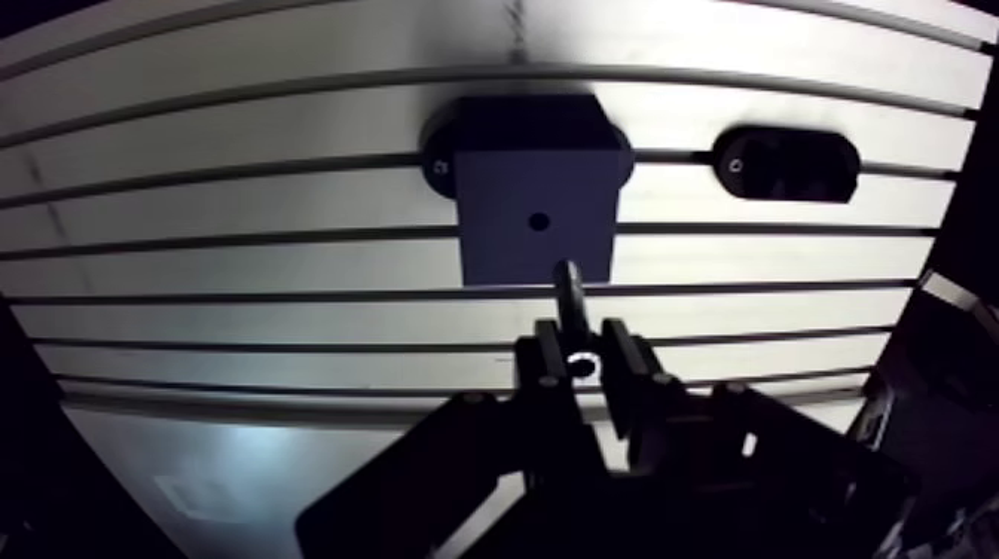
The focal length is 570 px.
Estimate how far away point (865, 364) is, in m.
0.42
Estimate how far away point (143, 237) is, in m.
0.35
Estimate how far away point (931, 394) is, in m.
1.94
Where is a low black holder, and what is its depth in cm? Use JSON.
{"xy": [525, 153], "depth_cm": 24.2}
